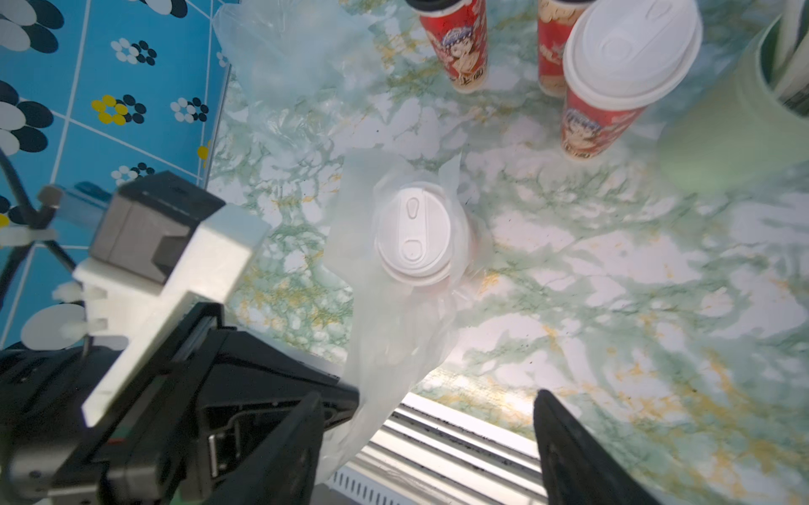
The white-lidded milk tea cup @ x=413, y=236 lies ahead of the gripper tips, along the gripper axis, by 7 in.
